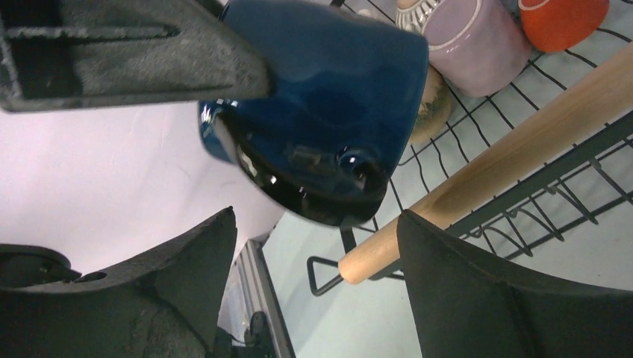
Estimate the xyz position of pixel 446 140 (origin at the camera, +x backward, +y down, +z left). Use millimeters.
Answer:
(-397, -48, -157)

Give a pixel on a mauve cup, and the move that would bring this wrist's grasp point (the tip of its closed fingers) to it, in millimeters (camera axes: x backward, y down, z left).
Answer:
(471, 38), offset (-161, -154, -149)

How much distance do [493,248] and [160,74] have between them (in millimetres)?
325

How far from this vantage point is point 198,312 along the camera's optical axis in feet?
0.336

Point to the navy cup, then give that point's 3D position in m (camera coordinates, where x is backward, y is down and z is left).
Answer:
(329, 104), at (-0.123, -0.028, -0.004)

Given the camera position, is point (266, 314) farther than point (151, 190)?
No

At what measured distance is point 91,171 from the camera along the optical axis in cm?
59.0

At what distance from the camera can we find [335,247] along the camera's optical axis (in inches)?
20.44

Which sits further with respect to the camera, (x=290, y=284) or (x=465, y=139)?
(x=290, y=284)

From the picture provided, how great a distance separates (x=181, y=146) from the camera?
24.82 inches

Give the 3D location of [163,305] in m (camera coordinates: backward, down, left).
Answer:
(-0.079, 0.031, 0.039)

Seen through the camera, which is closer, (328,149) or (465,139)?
(328,149)

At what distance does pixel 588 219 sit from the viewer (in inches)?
10.26

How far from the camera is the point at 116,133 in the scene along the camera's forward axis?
57.7cm

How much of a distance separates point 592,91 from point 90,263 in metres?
0.838

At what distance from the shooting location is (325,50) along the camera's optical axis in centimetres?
12.1

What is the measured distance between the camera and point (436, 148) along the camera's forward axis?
40.6cm

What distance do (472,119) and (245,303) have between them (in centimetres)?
57.1

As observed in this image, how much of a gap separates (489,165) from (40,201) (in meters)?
0.733

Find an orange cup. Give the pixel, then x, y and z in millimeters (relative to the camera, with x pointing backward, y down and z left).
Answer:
[563, 18], at (-289, -146, -222)
